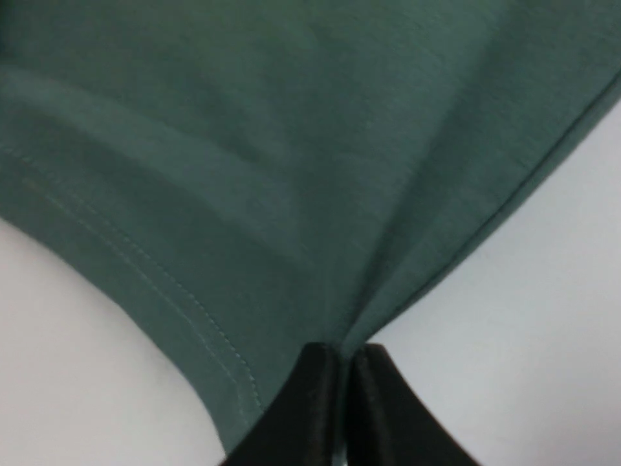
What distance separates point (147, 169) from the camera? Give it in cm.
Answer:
Roughly 16.4 cm from the viewpoint.
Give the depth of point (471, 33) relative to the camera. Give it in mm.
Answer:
That's 138 mm.
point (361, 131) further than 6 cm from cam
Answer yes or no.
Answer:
Yes.
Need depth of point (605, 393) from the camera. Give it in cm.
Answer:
Somewhere near 16.9 cm.
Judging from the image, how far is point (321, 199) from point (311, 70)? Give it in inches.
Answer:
Roughly 1.3 in.
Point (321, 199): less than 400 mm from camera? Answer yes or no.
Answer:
Yes.
